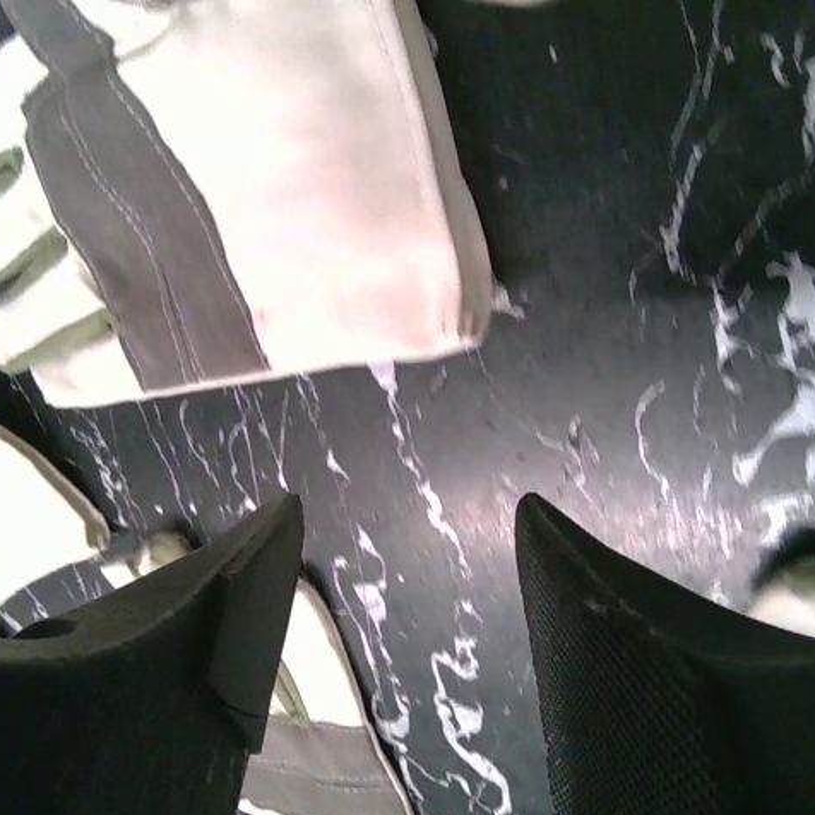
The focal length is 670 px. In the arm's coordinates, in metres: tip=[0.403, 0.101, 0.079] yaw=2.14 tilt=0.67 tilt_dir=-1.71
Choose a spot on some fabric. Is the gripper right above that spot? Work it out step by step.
Fabric: pixel (208, 192)
Going straight down, the gripper lands at: (522, 405)
Error right in the picture ≈ -0.107 m
Error up in the picture ≈ 0.054 m
Picture right, in the arm's axes = (cos(yaw), sin(yaw)) = (cos(2.14), sin(2.14)) = (-0.539, 0.842)
Picture up, in the arm's axes = (-sin(yaw), cos(yaw)) = (-0.842, -0.539)
Move = error right * picture right + error up * picture up = -0.107 * (-0.539, 0.842) + 0.054 * (-0.842, -0.539) = (0.012, -0.119) m
Goal = tip + move = (0.403, 0.101) + (0.012, -0.119) = (0.415, -0.018) m
Distance to move = sqrt(0.012^2 + (-0.119)^2) = 0.120 m
Lined up (within 0.02 m)? 0.120 >= 0.02, so no
